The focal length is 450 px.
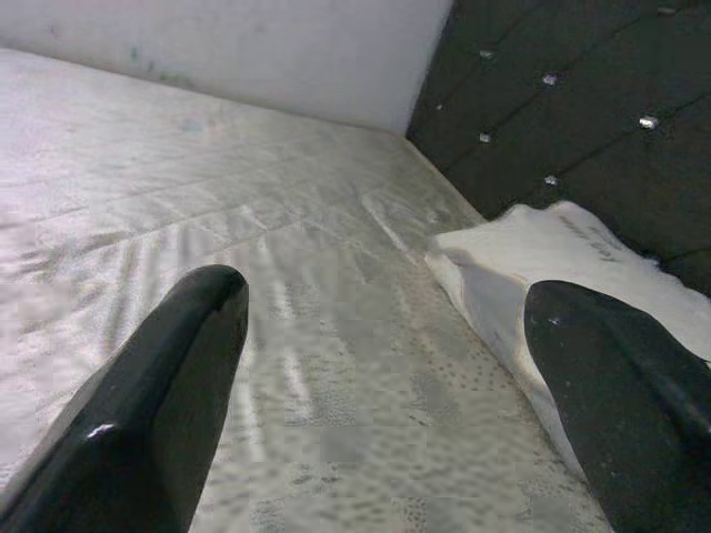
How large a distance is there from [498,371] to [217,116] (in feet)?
2.94

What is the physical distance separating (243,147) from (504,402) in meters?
0.76

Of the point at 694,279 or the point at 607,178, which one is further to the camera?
the point at 607,178

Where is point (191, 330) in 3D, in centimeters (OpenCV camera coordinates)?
(-2.7, 1.0, 7.3)

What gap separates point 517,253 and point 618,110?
1.182 ft

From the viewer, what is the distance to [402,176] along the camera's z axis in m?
1.18

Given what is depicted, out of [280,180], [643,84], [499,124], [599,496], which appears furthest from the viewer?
[499,124]

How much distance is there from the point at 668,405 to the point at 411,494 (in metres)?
0.42

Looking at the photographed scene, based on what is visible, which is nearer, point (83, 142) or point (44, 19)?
point (83, 142)

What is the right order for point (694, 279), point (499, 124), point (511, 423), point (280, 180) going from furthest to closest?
point (499, 124), point (280, 180), point (694, 279), point (511, 423)

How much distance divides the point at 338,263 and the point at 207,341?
0.66m

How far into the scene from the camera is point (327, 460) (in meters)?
0.44

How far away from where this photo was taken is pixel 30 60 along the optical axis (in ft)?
3.41

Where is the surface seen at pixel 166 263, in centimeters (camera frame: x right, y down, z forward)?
(-25.9, -0.3, 60.4)

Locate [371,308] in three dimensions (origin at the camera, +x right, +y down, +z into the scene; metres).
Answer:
(0.017, 0.062, 0.668)

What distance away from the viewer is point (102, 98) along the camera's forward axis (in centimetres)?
99.3

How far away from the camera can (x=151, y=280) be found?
56.8 centimetres

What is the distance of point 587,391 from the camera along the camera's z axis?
8.0cm

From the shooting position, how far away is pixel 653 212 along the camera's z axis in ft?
2.42

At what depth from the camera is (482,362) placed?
65.0cm

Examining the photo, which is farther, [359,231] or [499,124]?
[499,124]

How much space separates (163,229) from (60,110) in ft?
1.47

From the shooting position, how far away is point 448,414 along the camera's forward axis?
1.772ft
